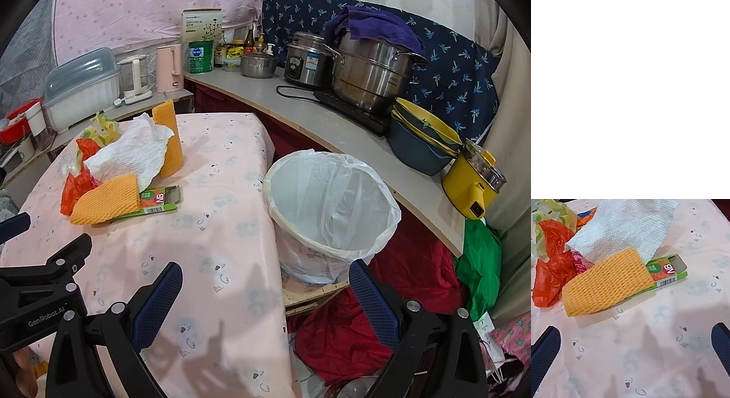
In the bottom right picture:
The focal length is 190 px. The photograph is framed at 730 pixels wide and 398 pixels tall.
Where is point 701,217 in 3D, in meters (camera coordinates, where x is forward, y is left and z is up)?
(0.370, -0.162, 0.179)

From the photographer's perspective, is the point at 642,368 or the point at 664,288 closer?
the point at 642,368

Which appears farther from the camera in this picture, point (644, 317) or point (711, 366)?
point (644, 317)

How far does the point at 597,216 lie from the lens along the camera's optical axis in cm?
28.4

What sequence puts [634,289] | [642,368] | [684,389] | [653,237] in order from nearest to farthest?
1. [684,389]
2. [642,368]
3. [634,289]
4. [653,237]

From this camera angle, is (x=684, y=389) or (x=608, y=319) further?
(x=608, y=319)

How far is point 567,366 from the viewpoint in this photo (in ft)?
0.789

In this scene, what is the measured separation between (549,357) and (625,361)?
15.1 centimetres

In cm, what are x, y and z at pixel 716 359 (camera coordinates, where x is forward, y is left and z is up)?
(21.3, -10.9, -8.2)

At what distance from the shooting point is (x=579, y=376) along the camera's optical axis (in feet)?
0.757

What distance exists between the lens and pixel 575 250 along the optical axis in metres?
0.257

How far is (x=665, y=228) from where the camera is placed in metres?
0.268

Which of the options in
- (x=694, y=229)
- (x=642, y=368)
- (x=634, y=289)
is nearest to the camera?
(x=642, y=368)

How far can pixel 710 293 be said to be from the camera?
0.267 meters

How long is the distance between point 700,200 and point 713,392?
0.439 m

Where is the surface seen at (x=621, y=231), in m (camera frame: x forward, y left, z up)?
(0.270, 0.014, 0.102)

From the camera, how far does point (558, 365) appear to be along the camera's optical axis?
9.57 inches

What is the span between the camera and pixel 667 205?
24.7cm

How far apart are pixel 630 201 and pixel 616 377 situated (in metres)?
0.268

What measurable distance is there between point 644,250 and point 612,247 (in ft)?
0.173

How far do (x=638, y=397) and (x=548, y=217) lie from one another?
425 mm

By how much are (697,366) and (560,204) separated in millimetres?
418

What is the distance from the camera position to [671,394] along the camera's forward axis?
20.1cm
